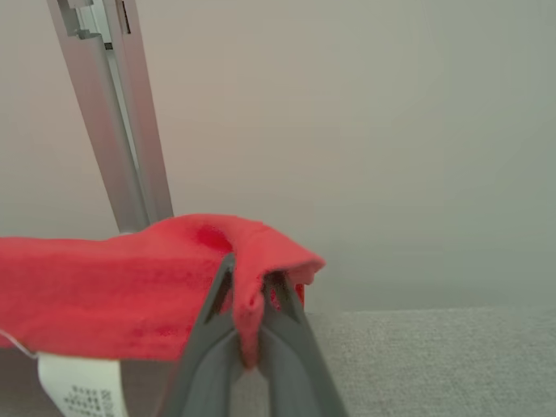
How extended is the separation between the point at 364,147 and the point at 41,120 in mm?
344

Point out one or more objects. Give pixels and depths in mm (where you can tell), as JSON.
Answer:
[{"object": "post", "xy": [108, 79], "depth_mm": 389}, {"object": "white label", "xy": [87, 402]}]

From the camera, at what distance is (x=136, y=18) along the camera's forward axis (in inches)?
14.28

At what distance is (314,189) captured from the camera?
45.6cm

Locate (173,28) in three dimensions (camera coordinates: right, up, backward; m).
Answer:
(-0.097, 0.167, -0.369)

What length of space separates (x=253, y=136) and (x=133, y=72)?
135mm

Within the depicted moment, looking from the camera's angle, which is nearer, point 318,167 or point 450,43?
point 450,43

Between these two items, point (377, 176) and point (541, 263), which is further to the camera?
point (541, 263)

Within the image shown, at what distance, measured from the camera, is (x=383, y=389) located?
0.210m

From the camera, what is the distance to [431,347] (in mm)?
240

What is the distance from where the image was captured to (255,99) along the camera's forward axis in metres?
0.404

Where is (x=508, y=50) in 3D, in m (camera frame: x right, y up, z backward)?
(0.211, 0.144, -0.389)

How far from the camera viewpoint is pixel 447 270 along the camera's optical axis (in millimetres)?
518

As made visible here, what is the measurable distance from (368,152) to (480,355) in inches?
9.72

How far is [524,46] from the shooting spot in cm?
38.8

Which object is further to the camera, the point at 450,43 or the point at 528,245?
the point at 528,245

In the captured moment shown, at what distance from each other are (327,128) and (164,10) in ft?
0.629

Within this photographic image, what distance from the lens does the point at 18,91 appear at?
1.273 feet
